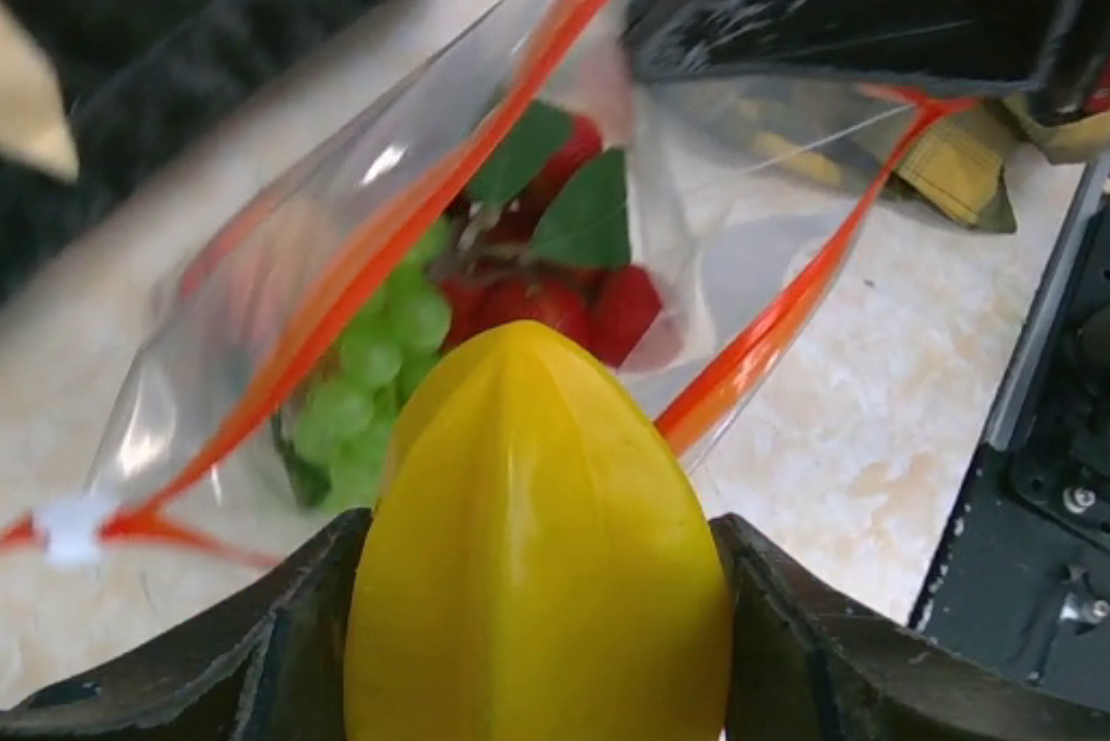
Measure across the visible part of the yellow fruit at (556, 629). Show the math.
Physical span ≈ 5.3 cm
Edges: (355, 599), (729, 655)
Apparent span = √((729 − 355)² + (655 − 599)²) = 378 px
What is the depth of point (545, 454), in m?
0.102
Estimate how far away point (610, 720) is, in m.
0.115
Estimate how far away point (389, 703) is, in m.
0.113
